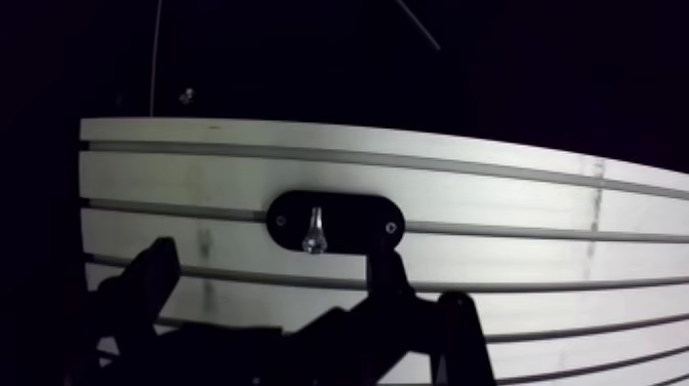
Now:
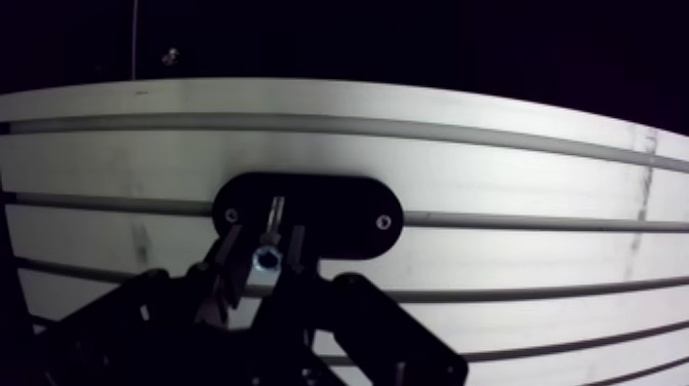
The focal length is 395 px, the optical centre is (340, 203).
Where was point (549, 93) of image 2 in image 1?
[513, 134]
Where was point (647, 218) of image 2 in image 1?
[599, 229]
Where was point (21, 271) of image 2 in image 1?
[88, 265]
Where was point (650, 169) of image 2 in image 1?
[599, 190]
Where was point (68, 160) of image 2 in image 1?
[145, 175]
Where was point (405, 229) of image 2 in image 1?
[405, 234]
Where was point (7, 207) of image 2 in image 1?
[82, 211]
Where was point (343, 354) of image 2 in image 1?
hidden
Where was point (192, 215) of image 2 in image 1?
[246, 220]
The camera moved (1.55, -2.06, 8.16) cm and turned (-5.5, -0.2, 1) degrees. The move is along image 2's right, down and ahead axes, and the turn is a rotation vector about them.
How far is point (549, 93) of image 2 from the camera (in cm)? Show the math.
Same point in image 1: (513, 134)
Lens distortion: too large to triangulate
Depth: about 20.6 cm
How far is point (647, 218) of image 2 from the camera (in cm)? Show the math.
Same point in image 1: (599, 229)
Lens distortion: too large to triangulate
Depth: about 22.9 cm
